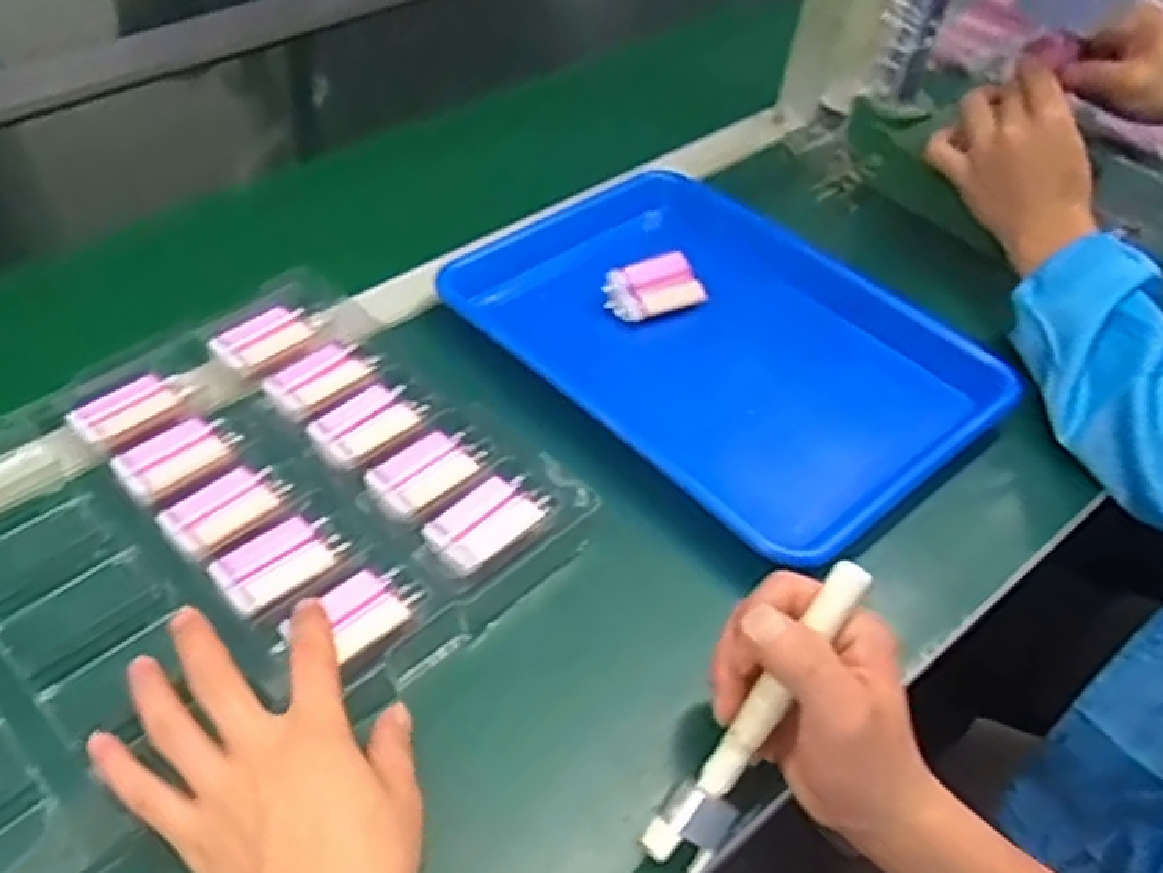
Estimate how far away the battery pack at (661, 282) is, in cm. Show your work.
Opposite edges: (604, 305), (696, 276)
Real size: about 6.8 cm
Size in the image = sqrt((696 - 604)^2 + (305 - 276)^2) = 96 px
Focal length: about 970 px
Distance from the camera = focal length * real size / size in the image = 970 * 6.8 / 96 = 68.7 cm
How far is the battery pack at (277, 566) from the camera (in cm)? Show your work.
Opposite edges: (227, 600), (339, 535)
Real size: about 7.0 cm
Size in the image = sqrt((339 - 227)^2 + (600 - 535)^2) = 129 px
Distance from the camera = focal length * real size / size in the image = 970 * 7.0 / 129 = 52.6 cm
